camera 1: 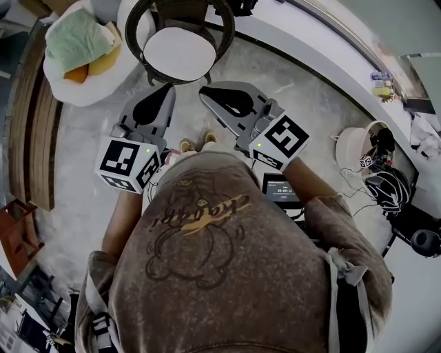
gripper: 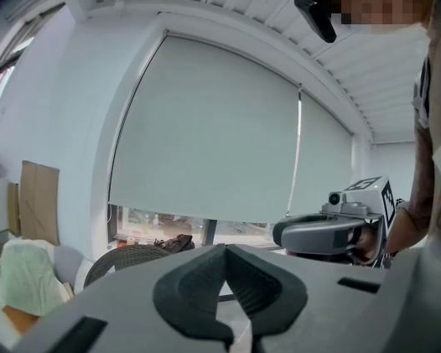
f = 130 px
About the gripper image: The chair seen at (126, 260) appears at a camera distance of 52 centimeters.
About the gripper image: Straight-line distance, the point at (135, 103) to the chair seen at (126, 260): 115 centimeters.
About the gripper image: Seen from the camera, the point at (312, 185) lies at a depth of 140 centimeters.
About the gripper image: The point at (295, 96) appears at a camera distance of 134 centimeters.
